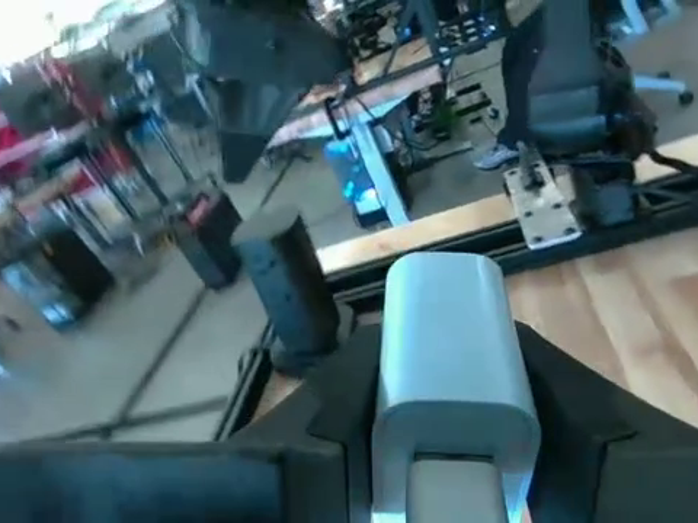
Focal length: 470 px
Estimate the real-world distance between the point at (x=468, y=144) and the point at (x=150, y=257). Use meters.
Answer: 2.51
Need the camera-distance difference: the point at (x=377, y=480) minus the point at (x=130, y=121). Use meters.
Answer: -3.93
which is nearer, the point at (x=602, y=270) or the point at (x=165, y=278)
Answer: point at (x=602, y=270)
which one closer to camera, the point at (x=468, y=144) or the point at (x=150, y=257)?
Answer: point at (x=468, y=144)
